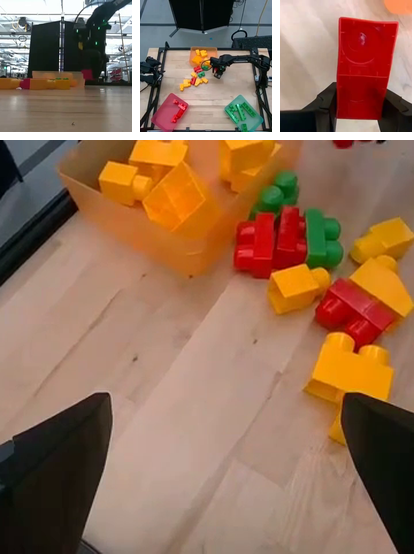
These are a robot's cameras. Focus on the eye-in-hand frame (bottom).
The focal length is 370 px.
the orange tray at pixel (108,204) L/R = left
up-down alignment to the orange tray at pixel (108,204), tool frame = up by 66 mm
the orange tray at pixel (108,204) distance along gripper axis = 294 mm
